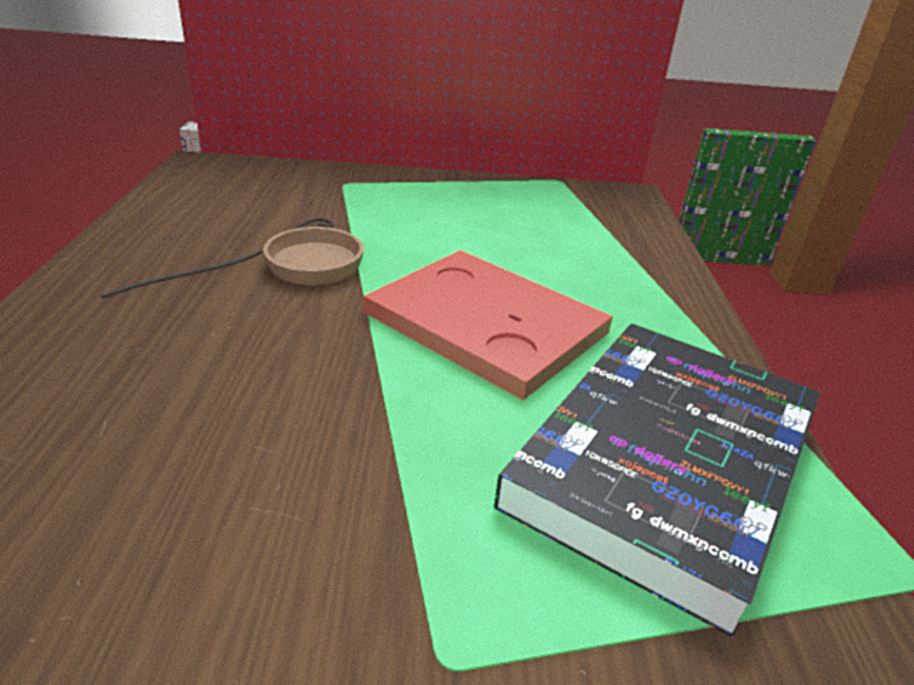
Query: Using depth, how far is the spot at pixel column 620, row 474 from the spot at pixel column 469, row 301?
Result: 9.3in
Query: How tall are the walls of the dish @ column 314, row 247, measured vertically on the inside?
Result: 0.6in
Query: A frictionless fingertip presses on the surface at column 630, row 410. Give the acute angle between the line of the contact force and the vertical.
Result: 0 deg
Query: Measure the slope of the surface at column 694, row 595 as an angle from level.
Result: 90 deg
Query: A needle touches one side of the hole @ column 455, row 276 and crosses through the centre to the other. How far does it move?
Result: 1.4in
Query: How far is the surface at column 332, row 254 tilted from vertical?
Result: 90 deg
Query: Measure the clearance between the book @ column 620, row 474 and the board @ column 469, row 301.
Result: 0.9in
